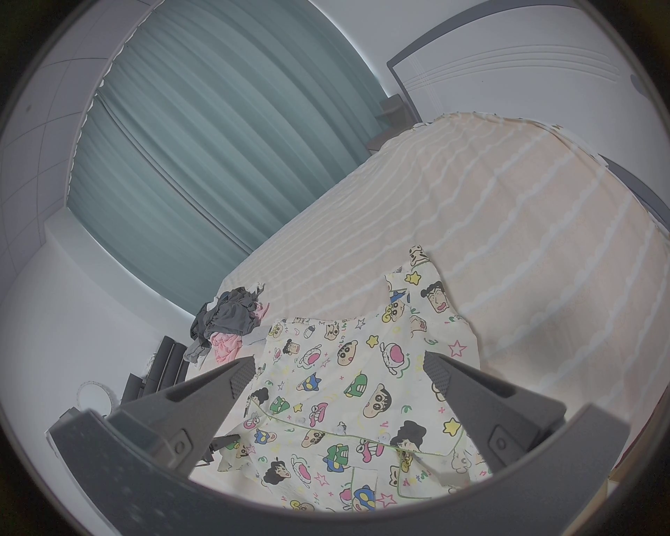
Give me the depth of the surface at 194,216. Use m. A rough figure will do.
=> Somewhere near 1.35 m.
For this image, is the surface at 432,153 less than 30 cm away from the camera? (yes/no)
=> no
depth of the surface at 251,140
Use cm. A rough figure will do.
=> It's roughly 108 cm from the lens.
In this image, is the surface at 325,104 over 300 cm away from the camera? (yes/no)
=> no
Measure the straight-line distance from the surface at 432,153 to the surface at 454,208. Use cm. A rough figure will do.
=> Approximately 23 cm.
